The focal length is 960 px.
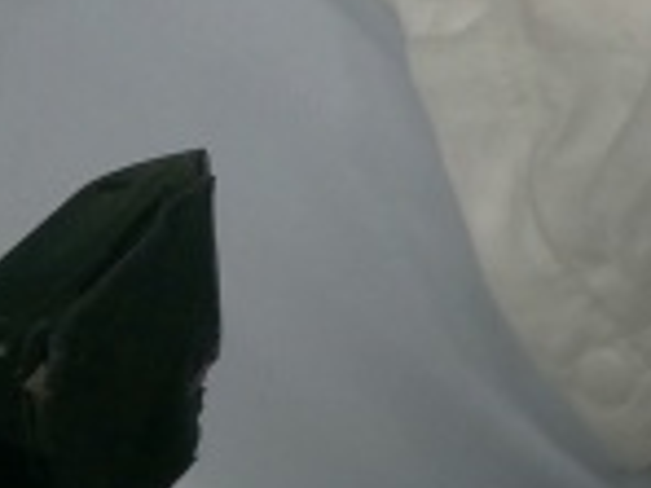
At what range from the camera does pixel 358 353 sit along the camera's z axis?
0.174m

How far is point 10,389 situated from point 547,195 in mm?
111

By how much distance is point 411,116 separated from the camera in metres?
0.193

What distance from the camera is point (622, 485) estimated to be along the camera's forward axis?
0.153 metres

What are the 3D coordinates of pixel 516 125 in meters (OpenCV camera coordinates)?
(0.034, -0.021, 0.167)

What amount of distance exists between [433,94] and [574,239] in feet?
0.122

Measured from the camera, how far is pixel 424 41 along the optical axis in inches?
6.80

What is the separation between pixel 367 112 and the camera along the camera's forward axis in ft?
0.644

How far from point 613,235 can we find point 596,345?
1.8cm

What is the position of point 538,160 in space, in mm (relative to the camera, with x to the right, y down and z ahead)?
(37, -15, 163)

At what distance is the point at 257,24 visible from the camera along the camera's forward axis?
0.214 meters

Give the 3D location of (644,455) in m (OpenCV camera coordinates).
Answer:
(0.052, 0.034, 0.153)

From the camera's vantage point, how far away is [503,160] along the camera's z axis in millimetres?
165

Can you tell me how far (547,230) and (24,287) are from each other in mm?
103

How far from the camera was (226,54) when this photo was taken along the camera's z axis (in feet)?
0.696

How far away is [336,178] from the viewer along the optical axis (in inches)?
7.51
